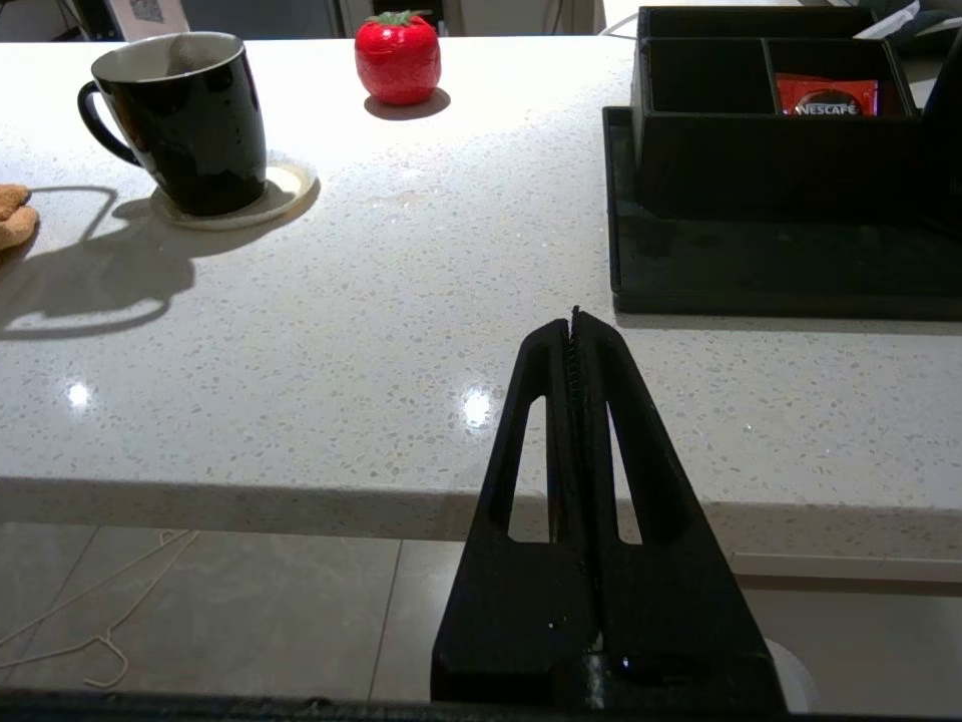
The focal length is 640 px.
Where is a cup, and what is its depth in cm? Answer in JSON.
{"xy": [184, 121], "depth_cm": 38.2}
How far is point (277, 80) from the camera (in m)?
0.615
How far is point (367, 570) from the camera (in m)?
1.094
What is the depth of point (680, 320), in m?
0.330
